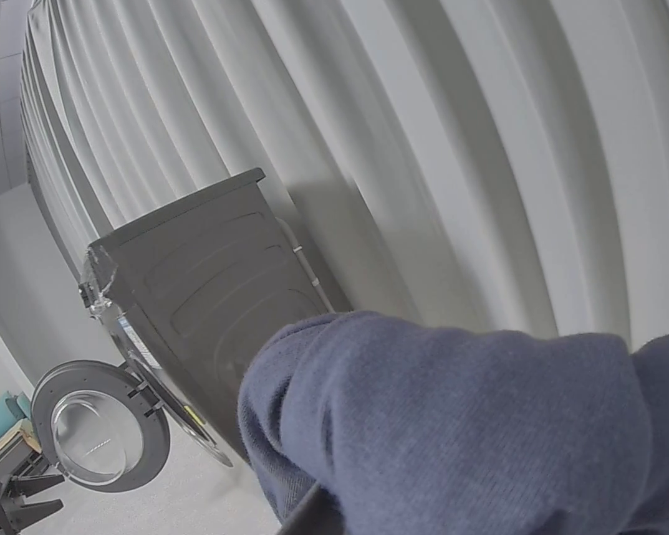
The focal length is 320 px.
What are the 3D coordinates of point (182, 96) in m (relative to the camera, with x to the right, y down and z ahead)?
(-0.536, -0.579, 1.010)

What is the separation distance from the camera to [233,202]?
677mm

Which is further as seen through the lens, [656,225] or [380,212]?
[380,212]

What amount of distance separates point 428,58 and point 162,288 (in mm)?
633

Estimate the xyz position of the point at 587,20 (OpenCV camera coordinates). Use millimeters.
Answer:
(397, -417, 349)

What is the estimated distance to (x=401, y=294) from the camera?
3.054ft

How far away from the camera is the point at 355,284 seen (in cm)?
92.9

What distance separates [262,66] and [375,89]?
1.051 feet

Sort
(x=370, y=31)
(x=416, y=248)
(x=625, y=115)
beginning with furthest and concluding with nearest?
(x=416, y=248) > (x=370, y=31) > (x=625, y=115)

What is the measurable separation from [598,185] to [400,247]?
0.456 meters

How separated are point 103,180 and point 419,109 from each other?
1749mm

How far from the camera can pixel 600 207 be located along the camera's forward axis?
49.1cm

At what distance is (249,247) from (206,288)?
5.19 inches

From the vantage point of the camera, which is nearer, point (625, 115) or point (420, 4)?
point (625, 115)

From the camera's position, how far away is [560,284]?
2.012ft

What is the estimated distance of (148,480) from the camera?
0.878 m

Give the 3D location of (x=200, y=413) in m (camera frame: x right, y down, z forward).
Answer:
(-0.247, 0.259, 0.545)

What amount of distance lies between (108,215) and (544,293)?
2042 mm

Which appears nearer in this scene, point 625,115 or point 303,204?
point 625,115

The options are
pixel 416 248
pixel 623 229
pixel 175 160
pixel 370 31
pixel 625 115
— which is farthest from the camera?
pixel 175 160

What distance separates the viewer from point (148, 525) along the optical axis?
0.999m

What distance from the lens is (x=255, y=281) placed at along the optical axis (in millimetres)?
679

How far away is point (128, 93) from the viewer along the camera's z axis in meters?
1.111
